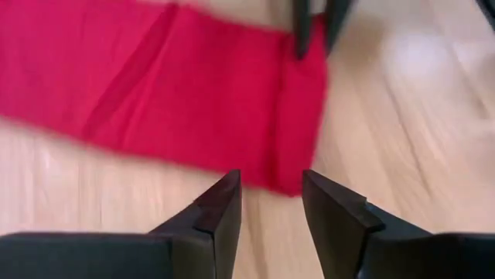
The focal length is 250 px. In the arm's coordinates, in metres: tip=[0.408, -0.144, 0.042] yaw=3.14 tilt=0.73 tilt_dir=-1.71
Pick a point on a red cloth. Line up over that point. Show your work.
Red cloth: at (167, 84)
Spot straight below the gripper: (256, 202)
Error right in the picture: about -0.063 m
Error up in the picture: about 0.081 m
Picture right, in the arm's axes = (cos(yaw), sin(yaw)) = (cos(3.14), sin(3.14)) = (-1.000, 0.002)
Picture up, in the arm's axes = (-sin(yaw), cos(yaw)) = (-0.002, -1.000)
Move = error right * picture right + error up * picture up = -0.063 * (-1.000, 0.002) + 0.081 * (-0.002, -1.000) = (0.063, -0.081) m
Goal = tip + move = (0.408, -0.144) + (0.063, -0.081) = (0.471, -0.225) m
Distance to move = sqrt(0.063^2 + (-0.081)^2) = 0.103 m
Lined up already (within 0.02 m)? 0.103 >= 0.02, so no
